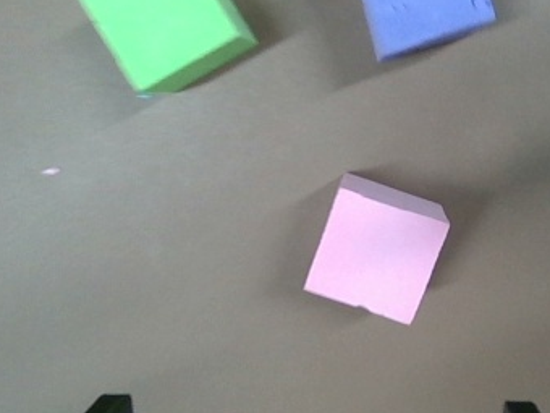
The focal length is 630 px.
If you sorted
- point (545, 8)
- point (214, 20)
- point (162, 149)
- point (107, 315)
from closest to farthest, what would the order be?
point (214, 20) → point (545, 8) → point (162, 149) → point (107, 315)

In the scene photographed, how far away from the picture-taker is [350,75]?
37.1cm

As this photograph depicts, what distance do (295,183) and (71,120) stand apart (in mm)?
141

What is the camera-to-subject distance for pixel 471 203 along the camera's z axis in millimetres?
376

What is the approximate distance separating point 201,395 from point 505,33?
0.983ft

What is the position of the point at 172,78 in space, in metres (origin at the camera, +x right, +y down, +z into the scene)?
(-0.054, -0.068, 0.342)

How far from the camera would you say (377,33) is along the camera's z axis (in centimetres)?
30.9

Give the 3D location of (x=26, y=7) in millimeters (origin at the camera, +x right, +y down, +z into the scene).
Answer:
(-145, -118, 389)

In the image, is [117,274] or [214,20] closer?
[214,20]

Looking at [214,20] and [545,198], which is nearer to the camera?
[214,20]

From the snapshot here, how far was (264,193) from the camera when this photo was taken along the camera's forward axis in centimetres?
39.2

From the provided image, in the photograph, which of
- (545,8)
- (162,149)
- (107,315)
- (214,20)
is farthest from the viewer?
(107,315)

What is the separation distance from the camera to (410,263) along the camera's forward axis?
1.078ft

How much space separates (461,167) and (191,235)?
17.3 cm

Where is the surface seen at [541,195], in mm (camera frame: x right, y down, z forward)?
(164, -7, 369)

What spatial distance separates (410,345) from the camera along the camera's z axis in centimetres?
39.9

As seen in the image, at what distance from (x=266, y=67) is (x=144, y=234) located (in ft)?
0.423

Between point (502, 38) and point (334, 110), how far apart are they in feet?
0.357

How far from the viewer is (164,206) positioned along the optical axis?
15.83 inches

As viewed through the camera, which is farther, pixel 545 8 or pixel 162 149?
pixel 162 149

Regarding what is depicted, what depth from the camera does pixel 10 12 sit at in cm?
39.1

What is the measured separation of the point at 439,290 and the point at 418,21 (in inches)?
6.75

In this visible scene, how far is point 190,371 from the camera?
0.422m
